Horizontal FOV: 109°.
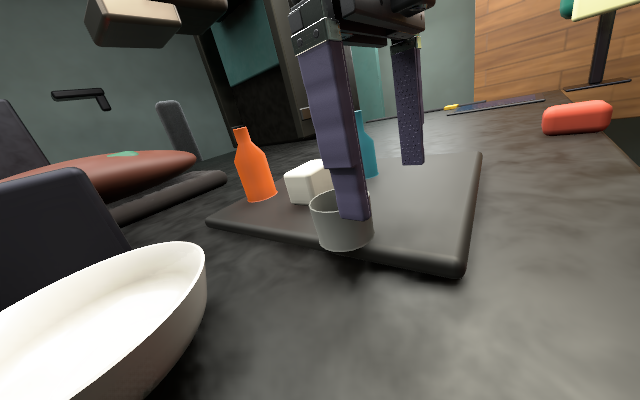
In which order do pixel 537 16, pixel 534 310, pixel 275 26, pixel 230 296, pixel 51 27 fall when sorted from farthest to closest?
pixel 51 27 > pixel 537 16 > pixel 275 26 > pixel 230 296 > pixel 534 310

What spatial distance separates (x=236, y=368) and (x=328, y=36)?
243mm

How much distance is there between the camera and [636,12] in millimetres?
1071

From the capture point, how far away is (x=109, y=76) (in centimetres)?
247.5

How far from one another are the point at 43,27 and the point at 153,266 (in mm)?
3420

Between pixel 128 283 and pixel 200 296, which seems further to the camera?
pixel 128 283

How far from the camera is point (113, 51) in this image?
2.486m

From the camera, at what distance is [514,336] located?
160 mm

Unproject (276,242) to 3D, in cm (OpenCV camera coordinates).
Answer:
(-6.8, 6.7, 36.0)

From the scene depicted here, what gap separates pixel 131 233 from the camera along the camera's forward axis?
1.859 ft

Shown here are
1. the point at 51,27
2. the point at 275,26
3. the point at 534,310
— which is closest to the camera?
the point at 534,310

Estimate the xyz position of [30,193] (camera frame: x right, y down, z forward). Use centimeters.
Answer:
(-38.8, -0.9, 30.8)

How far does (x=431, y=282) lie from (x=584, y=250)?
143 mm

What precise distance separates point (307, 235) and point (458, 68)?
220.6 cm

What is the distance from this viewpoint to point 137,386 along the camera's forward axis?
145mm

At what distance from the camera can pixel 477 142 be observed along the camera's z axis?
0.616 m

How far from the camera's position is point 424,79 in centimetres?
202.2

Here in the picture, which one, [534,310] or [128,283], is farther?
[128,283]

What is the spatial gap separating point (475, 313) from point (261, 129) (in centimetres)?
180.7

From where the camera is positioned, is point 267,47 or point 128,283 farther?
point 267,47

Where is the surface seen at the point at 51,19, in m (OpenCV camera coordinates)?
(-2.512, -1.689, 2.150)

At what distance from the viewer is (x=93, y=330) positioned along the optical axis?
0.241 metres

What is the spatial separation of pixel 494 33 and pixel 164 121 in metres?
2.770
